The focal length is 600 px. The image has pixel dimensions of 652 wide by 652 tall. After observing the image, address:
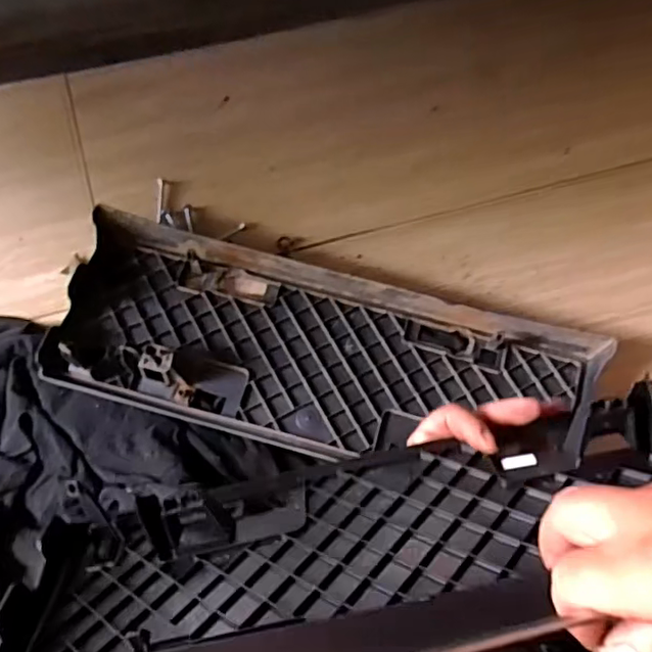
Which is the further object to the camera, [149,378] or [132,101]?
[132,101]

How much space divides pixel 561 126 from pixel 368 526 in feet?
1.485

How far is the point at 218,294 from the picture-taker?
557 millimetres

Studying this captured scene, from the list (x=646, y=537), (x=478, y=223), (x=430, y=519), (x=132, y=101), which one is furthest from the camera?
(x=132, y=101)

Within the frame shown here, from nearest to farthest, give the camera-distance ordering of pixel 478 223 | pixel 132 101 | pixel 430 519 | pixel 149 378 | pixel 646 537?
pixel 646 537
pixel 430 519
pixel 149 378
pixel 478 223
pixel 132 101

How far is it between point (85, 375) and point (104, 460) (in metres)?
0.073

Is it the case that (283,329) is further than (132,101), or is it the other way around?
(132,101)

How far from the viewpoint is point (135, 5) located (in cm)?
26.2

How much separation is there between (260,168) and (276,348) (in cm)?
18.5

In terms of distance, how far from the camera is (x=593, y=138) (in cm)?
60.0

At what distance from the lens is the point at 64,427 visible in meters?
0.510

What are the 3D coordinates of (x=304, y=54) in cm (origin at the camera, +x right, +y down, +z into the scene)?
(-2.2, -27.9, 65.3)

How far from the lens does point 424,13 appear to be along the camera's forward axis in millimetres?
622

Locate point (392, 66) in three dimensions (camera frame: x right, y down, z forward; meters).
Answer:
(0.068, -0.259, 0.633)

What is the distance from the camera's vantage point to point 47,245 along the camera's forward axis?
590 millimetres

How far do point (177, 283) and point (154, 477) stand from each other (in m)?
0.178

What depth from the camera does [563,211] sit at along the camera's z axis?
58.7 centimetres

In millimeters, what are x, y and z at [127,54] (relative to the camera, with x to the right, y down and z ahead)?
(-93, -126, 297)

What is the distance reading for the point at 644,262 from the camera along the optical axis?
1.878 ft

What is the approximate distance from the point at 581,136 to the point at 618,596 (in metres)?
0.513

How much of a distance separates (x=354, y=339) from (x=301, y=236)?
11.6 centimetres

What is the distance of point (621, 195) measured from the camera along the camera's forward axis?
592 mm

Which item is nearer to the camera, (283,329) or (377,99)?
(283,329)
